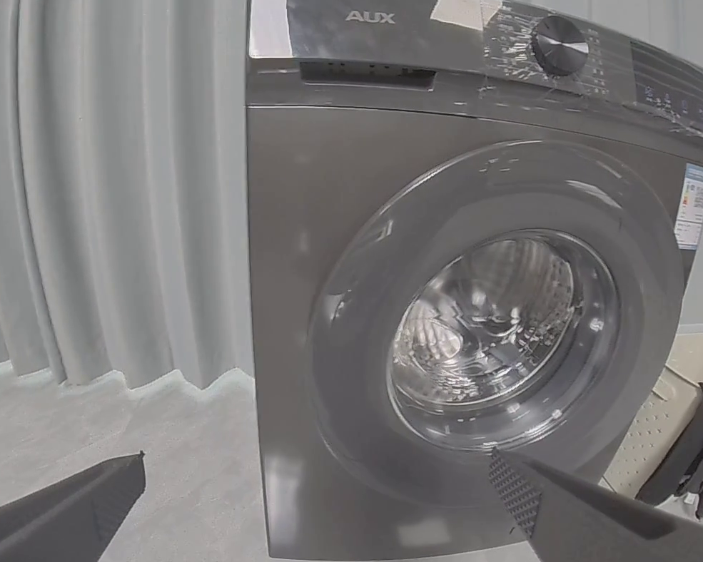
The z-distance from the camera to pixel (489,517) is 55.2 cm.
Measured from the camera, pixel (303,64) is 28.8 cm away.
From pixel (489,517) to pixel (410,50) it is 67.7 cm.
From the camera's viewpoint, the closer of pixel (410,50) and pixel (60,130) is pixel (410,50).
